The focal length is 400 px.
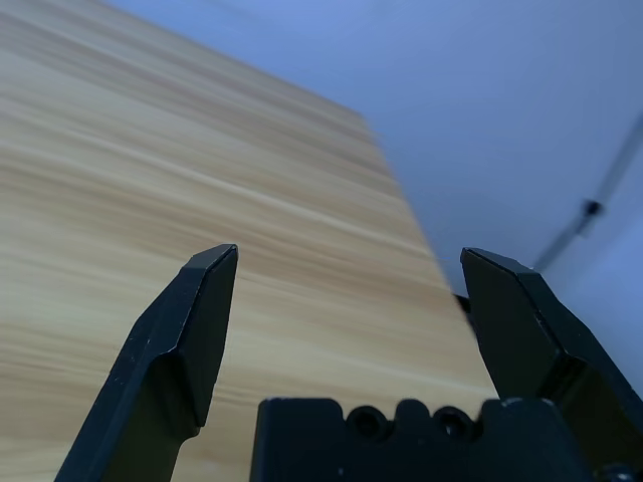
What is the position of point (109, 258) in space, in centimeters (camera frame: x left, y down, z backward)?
(15.7, 1.4, -29.8)

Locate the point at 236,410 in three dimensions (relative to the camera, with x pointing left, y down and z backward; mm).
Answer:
(48, 102, -236)

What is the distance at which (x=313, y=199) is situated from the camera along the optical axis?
1.687 feet

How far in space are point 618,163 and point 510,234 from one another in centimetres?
36.8

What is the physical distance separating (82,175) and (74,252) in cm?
11.5

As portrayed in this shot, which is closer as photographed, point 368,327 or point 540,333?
point 540,333

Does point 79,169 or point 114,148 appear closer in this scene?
point 79,169

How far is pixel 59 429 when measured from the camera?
19.3cm

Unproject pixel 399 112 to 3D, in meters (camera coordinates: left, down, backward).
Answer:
(-0.208, -0.321, -0.997)

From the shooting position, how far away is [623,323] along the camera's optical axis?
131.0 centimetres

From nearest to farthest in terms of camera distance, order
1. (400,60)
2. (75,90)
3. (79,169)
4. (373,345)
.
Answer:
(373,345) → (79,169) → (75,90) → (400,60)

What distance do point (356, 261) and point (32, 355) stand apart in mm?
294

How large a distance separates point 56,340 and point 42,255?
0.078 meters

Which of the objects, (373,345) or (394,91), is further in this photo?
(394,91)

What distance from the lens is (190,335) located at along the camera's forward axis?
0.085m

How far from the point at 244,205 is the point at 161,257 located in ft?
0.446

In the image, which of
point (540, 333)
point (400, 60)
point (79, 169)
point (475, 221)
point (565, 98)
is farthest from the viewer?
point (475, 221)

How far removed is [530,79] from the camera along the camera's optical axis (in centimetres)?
100.2

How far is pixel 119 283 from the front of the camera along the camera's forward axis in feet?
0.925

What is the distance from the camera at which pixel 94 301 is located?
26.2 cm

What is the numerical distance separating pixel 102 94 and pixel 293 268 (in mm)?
384

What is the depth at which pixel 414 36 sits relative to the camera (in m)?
0.900

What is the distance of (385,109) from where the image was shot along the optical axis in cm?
98.7
